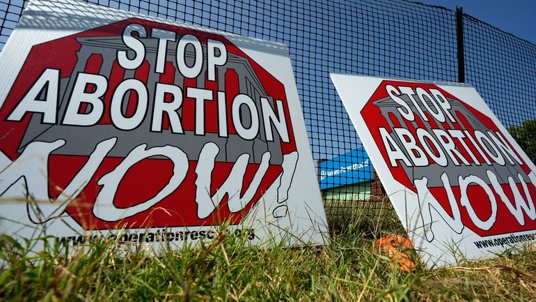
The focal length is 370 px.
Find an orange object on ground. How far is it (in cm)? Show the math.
Pixel: (396, 250)
Endpoints: (384, 236), (412, 268)
Span in the image = √((412 − 384)² + (268 − 236)²) = 43 px
Actual span ≈ 16.5 cm
Depth = focal length × actual span / span in the image = 370 × 16.5 / 43 = 142.0 cm
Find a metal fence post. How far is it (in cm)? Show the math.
Pixel: (460, 43)
Endpoints: (459, 7), (461, 82)
Span in the image = √((461 − 459)² + (82 − 7)²) = 75 px
Actual span ≈ 65.3 cm
Depth = focal length × actual span / span in the image = 370 × 65.3 / 75 = 322.1 cm
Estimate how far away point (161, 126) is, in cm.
162.9
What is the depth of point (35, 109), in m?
1.505
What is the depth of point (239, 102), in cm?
179.7
